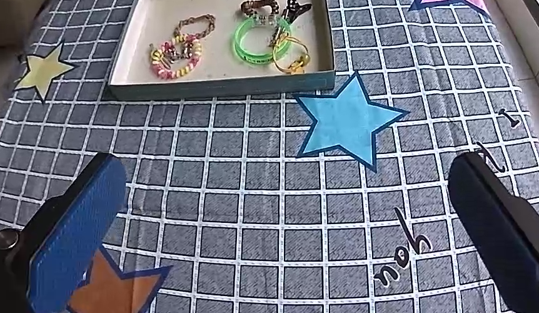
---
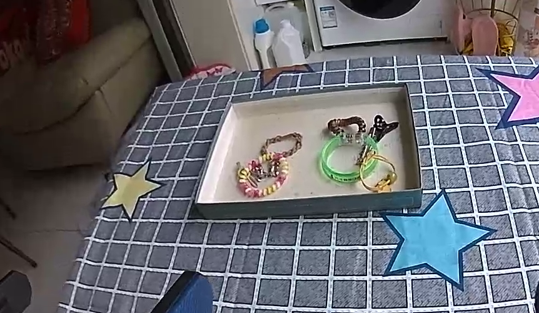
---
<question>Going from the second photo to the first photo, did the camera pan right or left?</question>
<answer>right</answer>
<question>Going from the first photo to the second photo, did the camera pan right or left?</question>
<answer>left</answer>
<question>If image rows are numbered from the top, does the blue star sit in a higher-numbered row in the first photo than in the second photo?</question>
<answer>no</answer>
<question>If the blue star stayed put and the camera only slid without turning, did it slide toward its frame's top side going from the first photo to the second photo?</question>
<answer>yes</answer>
